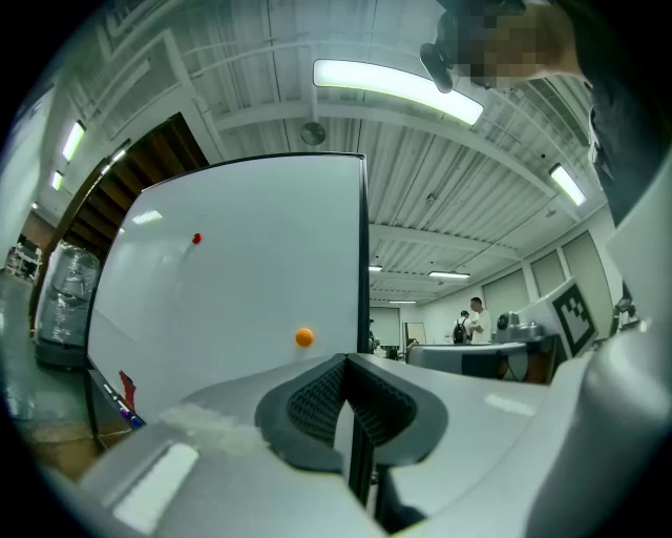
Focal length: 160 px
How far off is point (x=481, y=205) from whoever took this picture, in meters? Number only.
1.749
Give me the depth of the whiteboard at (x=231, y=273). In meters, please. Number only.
0.304
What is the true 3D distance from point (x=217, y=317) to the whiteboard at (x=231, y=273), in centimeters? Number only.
9.8
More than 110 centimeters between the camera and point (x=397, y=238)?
yes
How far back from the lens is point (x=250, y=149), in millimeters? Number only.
1333
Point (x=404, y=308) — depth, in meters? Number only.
4.469
